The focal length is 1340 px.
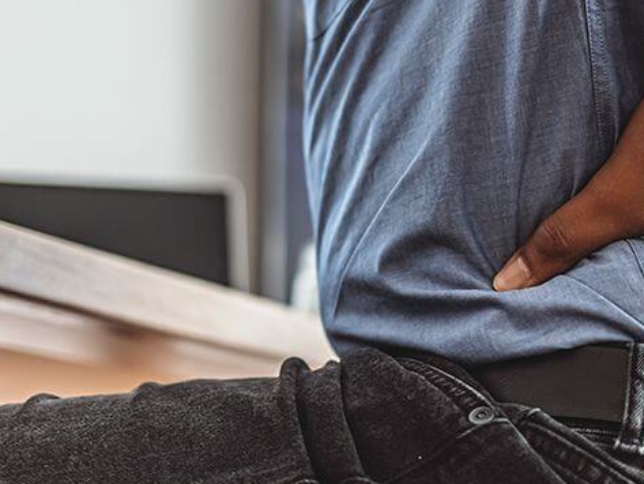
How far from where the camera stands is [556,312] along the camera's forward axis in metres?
0.49

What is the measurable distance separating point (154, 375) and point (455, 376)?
2.57 ft

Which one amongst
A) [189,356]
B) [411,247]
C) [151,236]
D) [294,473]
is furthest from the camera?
[151,236]

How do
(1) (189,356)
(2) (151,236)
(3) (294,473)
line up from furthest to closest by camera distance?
(2) (151,236), (1) (189,356), (3) (294,473)

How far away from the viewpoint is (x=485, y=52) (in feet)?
1.79

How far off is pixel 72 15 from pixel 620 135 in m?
1.75

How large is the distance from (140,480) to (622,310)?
0.60ft

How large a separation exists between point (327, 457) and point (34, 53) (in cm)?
178

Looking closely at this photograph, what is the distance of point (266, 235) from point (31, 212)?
16.1 inches

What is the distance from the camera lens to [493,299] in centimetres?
51

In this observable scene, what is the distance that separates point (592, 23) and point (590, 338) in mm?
140

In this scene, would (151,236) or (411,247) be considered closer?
(411,247)

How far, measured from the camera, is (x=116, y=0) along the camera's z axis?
7.33 ft

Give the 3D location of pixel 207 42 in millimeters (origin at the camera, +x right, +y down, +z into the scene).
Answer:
(-185, -327, 2285)

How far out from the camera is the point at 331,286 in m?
0.59

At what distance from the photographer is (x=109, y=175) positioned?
2193 millimetres

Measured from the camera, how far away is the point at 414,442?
1.50 feet

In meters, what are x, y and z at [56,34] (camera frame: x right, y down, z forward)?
(-0.41, -0.32, 2.17)

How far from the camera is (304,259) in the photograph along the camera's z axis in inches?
85.0

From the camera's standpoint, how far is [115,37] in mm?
2225

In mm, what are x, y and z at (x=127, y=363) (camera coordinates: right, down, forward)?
(-155, 98, 1104)

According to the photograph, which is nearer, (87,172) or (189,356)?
(189,356)
